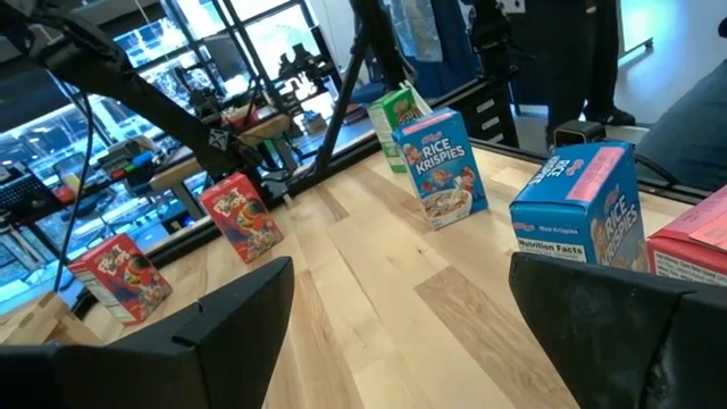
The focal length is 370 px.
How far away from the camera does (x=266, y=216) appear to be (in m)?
0.592

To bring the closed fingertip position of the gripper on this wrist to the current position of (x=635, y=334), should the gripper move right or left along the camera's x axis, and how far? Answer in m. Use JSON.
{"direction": "right", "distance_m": 0.036}

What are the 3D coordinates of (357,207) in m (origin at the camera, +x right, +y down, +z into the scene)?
(-0.017, -0.002, 0.610)

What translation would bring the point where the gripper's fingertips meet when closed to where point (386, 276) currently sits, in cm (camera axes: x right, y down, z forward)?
(1.1, 5.6, 29.7)

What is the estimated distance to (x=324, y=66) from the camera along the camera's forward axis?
244.9cm

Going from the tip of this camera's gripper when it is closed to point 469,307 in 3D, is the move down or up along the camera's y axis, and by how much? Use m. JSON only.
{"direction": "down", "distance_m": 0.066}

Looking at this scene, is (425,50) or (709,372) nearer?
(709,372)

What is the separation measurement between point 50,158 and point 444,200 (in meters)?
4.667

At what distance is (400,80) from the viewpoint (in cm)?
77.0

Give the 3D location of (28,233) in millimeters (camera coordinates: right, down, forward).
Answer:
(-3182, 232, 3421)

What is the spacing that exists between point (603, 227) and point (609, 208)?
0.038 ft

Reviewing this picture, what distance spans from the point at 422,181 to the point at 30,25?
54.0 centimetres

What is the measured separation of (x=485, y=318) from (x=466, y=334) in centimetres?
2.2

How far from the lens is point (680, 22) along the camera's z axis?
2364mm

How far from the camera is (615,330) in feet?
0.219

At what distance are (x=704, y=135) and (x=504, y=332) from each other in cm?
69.4

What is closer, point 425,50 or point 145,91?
point 145,91

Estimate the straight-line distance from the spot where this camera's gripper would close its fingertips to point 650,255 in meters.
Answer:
0.116

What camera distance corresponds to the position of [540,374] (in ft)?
0.792

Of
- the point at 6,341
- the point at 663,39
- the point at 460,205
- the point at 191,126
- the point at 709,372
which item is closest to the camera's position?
the point at 709,372

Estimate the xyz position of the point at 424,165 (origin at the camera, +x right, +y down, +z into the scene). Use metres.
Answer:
(0.064, -0.049, 0.416)

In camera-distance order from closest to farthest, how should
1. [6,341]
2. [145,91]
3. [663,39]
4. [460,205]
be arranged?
1. [6,341]
2. [460,205]
3. [145,91]
4. [663,39]

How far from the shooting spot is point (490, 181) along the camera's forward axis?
19.93 inches

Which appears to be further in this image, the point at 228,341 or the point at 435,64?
the point at 435,64

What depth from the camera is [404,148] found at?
0.407 meters

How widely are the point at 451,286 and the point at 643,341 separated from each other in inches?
11.65

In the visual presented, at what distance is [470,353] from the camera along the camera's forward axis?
0.907 feet
